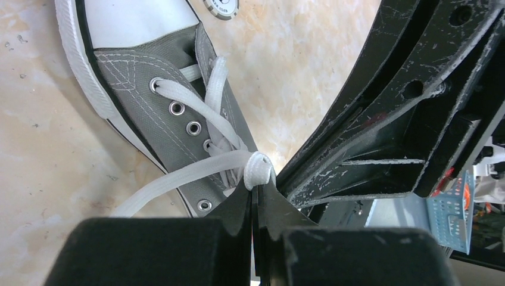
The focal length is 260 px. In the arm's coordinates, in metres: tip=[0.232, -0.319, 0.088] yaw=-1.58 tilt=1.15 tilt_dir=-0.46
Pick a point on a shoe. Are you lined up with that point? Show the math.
Shoe: at (149, 71)
Going straight down, the gripper lands at: (256, 176)
Gap right in the image ≈ -0.055 m
Gap up in the image ≈ 0.056 m
Image right, in the arm's axes = (cos(yaw), sin(yaw)) = (cos(-1.58), sin(-1.58)) = (-0.009, -1.000)
Image up, in the arm's axes = (-sin(yaw), cos(yaw)) = (1.000, -0.009)
Move = gap right * image right + gap up * image up = -0.055 * (-0.009, -1.000) + 0.056 * (1.000, -0.009) = (0.056, 0.054) m
Target = tip + move = (0.232, -0.319) + (0.056, 0.054) = (0.288, -0.265) m
Distance to move = sqrt(0.056^2 + 0.054^2) = 0.078 m
Lined up (within 0.02 m)? 0.078 >= 0.02, so no
